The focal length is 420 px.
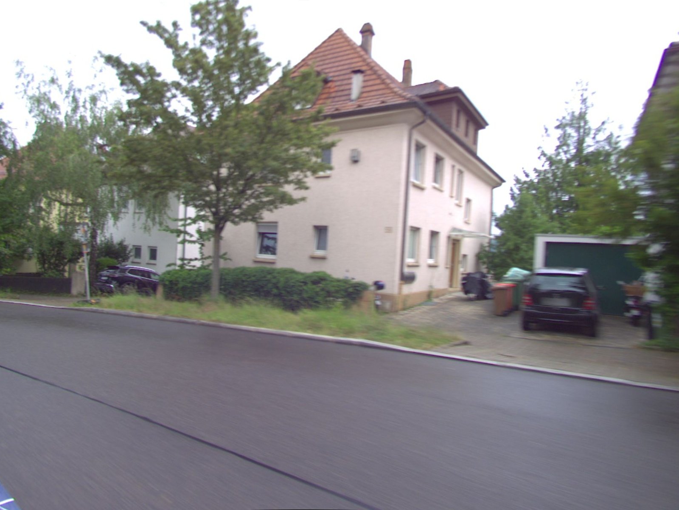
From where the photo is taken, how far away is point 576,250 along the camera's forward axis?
14562 mm

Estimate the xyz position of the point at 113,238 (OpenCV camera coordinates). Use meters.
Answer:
(-14.65, -1.05, 26.47)

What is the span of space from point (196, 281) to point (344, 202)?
632 centimetres

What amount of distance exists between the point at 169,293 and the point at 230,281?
3.54 metres

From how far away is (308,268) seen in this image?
630 inches

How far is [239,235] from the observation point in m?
17.9

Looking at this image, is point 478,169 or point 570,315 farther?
point 478,169

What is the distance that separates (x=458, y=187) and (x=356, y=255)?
775 centimetres

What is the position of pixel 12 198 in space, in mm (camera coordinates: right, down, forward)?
(-16719, -2824, 20442)

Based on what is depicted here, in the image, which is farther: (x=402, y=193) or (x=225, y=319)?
(x=402, y=193)

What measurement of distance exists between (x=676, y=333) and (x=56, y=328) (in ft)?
42.8

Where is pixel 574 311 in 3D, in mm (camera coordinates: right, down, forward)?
(5464, 1282, 10350)

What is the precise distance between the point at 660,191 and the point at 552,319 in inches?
136

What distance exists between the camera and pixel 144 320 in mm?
10682

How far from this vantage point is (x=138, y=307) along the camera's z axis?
12017mm

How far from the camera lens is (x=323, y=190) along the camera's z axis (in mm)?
15721

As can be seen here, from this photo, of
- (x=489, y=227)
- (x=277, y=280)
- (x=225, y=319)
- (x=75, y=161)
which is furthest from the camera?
(x=489, y=227)

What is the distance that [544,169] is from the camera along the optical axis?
31.5 m

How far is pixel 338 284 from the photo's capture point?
42.9 feet

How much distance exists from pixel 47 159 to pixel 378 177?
46.3ft

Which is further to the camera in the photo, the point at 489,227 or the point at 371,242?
the point at 489,227

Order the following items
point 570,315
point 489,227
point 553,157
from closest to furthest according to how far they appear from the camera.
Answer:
point 570,315, point 489,227, point 553,157

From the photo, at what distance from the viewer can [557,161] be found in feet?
98.0
